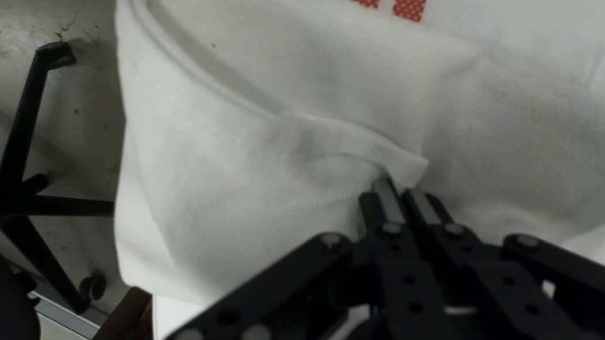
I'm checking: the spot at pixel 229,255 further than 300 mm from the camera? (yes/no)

No

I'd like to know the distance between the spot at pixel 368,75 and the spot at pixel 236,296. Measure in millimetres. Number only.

94

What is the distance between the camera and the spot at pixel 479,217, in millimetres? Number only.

164

